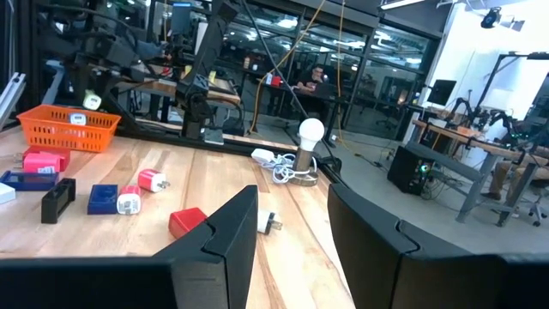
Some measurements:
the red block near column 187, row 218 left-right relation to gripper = left
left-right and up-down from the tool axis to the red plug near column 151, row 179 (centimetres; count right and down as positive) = (-21.8, 14.8)
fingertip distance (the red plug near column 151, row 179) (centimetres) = 42.2
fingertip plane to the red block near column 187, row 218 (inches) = 9.3
